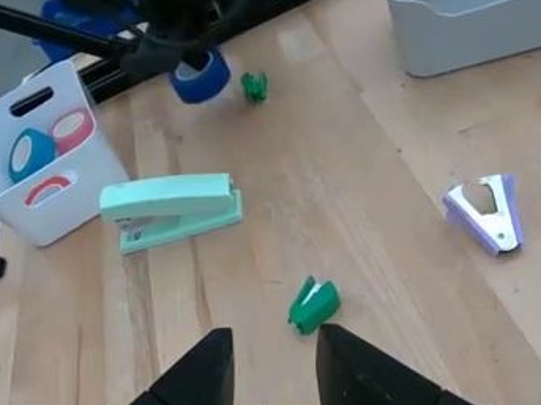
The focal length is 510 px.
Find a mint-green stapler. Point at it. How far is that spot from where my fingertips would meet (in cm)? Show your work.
Where the fingertips would meet: at (272, 345), depth ≈ 10.9 cm
Mint-green stapler: at (166, 208), depth ≈ 43.0 cm
Forward = object depth − fingertip depth = 43.0 − 10.9 = 32.1 cm
Right of the fingertips ≈ -5.8 cm
Down from the fingertips ≈ -6.0 cm
Straight-line distance = √(forward² + right² + down²) = √(32.1² + (-5.8)² + (-6.0)²) = 33.2 cm
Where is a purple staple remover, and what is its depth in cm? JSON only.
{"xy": [496, 229], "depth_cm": 33.1}
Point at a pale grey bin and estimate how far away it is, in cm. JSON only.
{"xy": [470, 16], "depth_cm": 40.4}
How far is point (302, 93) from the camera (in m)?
0.516
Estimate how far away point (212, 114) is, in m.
0.558
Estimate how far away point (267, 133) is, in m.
0.502
